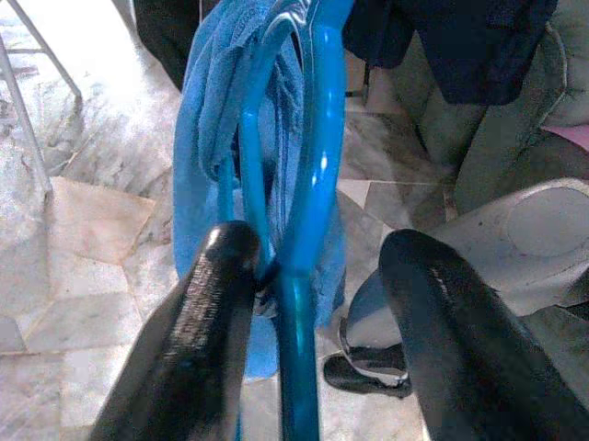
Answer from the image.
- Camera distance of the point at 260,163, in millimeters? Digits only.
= 152
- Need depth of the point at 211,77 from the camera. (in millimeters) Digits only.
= 163
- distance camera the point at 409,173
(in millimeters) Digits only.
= 1121
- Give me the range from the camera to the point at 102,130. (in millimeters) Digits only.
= 1142
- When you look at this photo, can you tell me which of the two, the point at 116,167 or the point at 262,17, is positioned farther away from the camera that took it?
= point at 116,167
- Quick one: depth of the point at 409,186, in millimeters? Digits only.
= 1090
